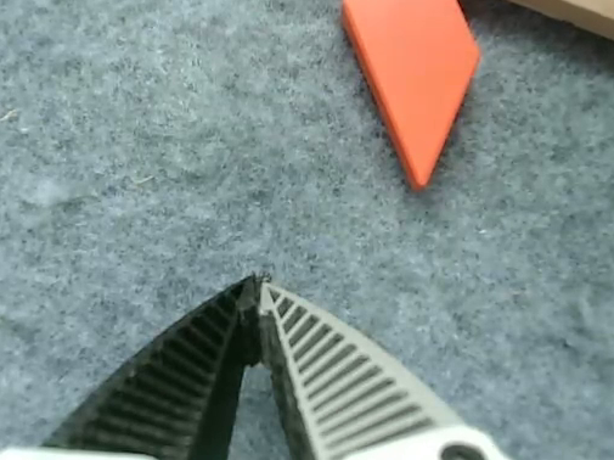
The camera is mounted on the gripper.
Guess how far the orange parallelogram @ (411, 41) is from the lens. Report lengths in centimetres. 12.8 centimetres.
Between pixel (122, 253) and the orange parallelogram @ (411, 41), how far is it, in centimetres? 8.6 centimetres.
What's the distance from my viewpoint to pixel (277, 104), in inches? 5.4 inches.
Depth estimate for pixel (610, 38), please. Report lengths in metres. 0.131 metres.
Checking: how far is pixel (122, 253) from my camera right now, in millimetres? 136 millimetres.
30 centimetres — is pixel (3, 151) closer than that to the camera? Yes.
